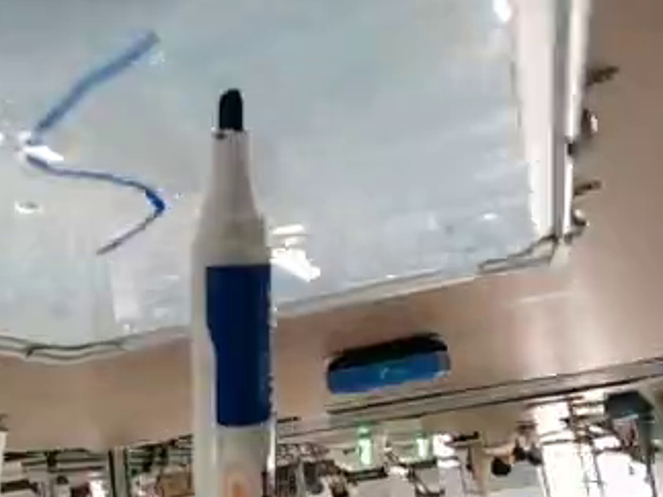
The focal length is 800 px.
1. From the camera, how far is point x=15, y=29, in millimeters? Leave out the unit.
147
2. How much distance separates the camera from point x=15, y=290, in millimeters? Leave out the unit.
324
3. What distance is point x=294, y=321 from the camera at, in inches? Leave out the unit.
20.2
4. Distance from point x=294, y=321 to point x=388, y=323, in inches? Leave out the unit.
3.8
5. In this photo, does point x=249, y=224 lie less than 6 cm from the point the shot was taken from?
No.
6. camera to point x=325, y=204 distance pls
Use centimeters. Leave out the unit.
28.2
